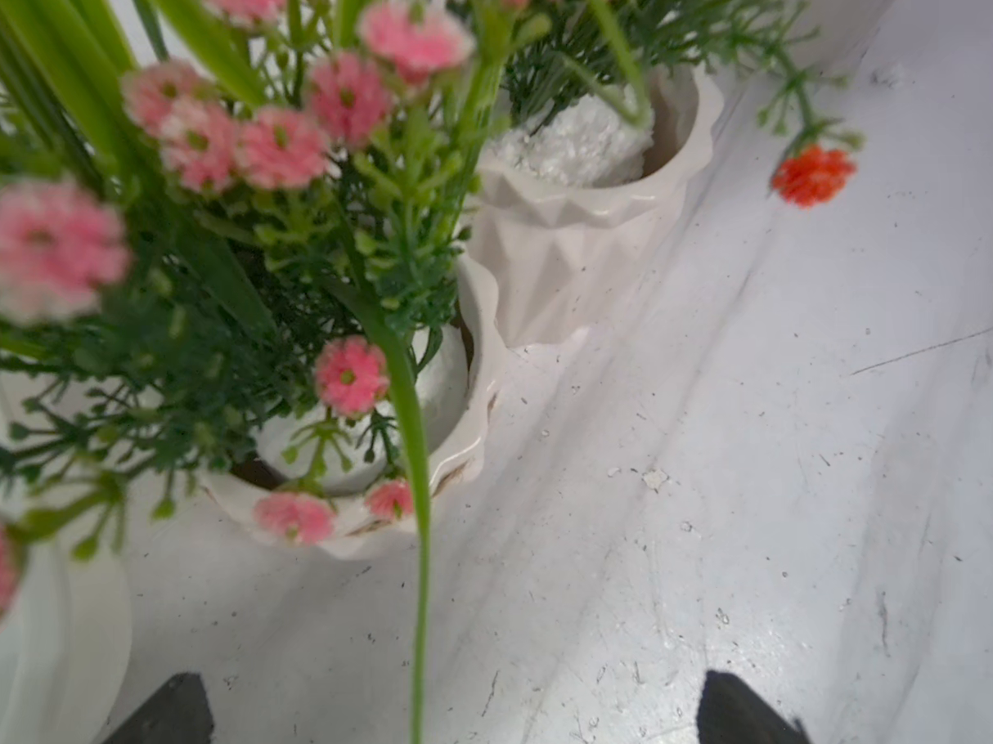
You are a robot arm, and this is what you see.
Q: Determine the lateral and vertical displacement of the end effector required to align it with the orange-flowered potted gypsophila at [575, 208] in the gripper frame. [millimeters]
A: 34 right, then 62 up
